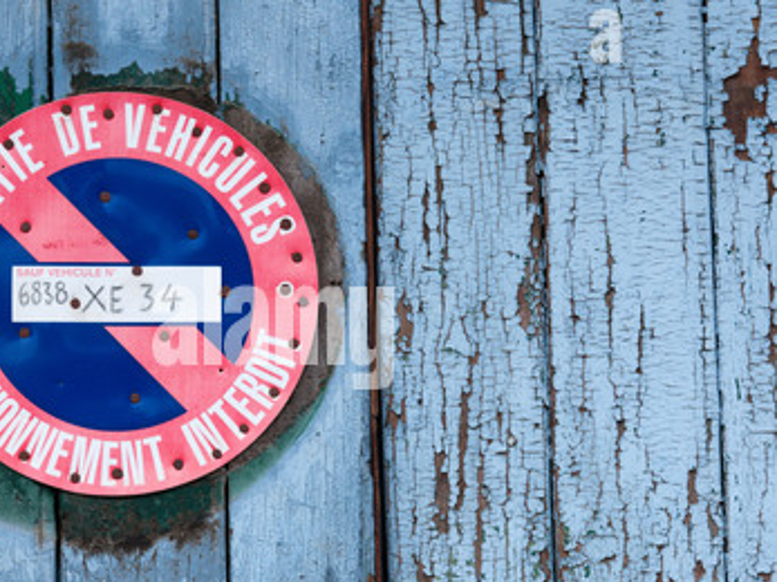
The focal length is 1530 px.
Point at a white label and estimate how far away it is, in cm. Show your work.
Pixel: (117, 294)
Endpoints: (12, 294), (220, 294)
Size in the image = 220 - 12 = 208 px
Physical size: about 15.4 cm
Distance = focal length * physical size / size in the image = 1530 * 15.4 / 208 = 113.3 cm
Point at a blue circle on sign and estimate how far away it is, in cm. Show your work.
Pixel: (86, 348)
Endpoints: (39, 406), (189, 180)
Size in the image = sqrt((189 - 39)^2 + (406 - 180)^2) = 271 px
Physical size: about 20.1 cm
Distance = focal length * physical size / size in the image = 1530 * 20.1 / 271 = 113.5 cm
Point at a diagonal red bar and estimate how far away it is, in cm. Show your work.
Pixel: (144, 343)
Endpoints: (19, 189), (216, 397)
Size in the image = sqrt((216 - 19)^2 + (397 - 189)^2) = 286 px
Physical size: about 21.2 cm
Distance = focal length * physical size / size in the image = 1530 * 21.2 / 286 = 113.4 cm
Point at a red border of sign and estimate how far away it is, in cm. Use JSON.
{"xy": [16, 209], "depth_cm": 113.2}
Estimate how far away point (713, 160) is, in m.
1.140
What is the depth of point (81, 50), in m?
1.143
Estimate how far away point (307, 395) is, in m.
1.140
